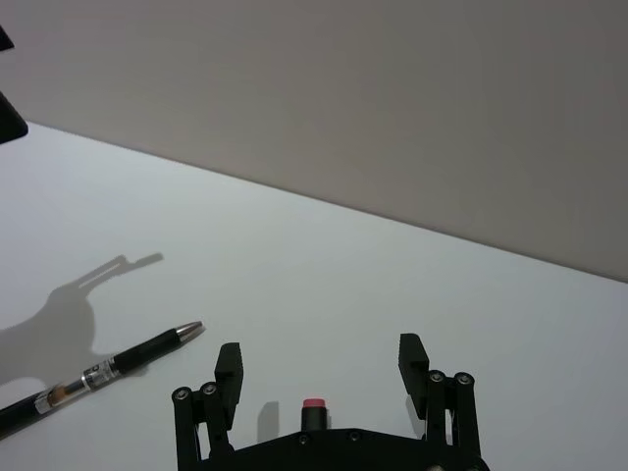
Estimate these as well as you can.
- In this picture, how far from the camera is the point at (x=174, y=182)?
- ~410 mm.
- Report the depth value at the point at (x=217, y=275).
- ~300 mm.
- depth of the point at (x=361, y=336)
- ~255 mm.
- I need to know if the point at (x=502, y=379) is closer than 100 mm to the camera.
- No.
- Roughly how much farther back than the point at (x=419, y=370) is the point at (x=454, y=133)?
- ~113 mm.
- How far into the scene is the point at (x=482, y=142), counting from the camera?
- ~263 mm.
